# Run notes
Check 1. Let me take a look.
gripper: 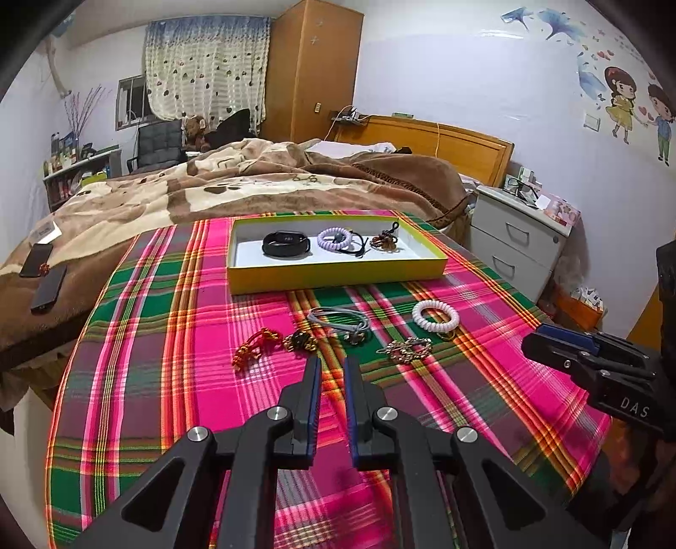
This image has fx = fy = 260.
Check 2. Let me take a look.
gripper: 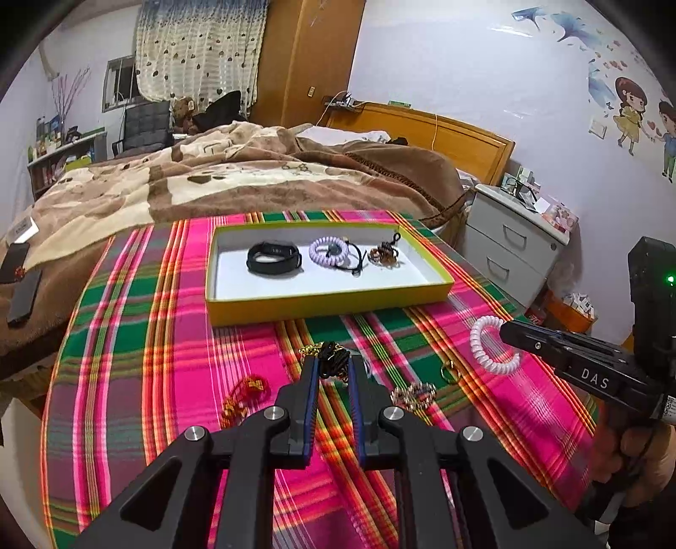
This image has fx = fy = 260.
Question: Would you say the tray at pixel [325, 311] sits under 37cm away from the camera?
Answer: yes

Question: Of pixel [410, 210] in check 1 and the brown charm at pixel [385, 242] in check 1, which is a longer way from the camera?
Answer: pixel [410, 210] in check 1

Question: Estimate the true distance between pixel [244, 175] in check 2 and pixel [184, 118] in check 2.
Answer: 178.8cm

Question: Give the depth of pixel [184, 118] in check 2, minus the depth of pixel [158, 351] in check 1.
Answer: 141.1cm

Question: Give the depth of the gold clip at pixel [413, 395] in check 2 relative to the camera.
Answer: 20.4cm

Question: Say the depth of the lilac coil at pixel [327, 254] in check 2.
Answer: 34.2cm

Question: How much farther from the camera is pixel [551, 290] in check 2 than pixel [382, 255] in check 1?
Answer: 45.0cm

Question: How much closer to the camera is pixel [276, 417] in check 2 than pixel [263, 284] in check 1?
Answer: 19.7cm

